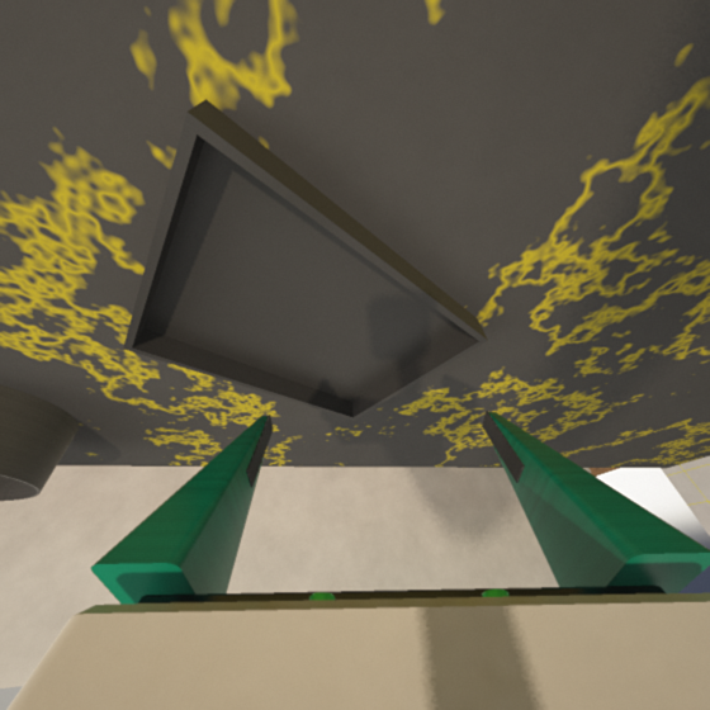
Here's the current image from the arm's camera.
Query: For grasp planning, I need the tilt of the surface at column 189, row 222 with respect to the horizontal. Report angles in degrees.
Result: About 0 deg
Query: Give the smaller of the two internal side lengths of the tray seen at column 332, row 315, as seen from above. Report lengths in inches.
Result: About 5.4 inches
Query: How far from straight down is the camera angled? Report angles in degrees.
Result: About 51 deg
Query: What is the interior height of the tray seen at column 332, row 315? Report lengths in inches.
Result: About 0.7 inches
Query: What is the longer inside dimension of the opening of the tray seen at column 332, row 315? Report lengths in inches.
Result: About 7.1 inches
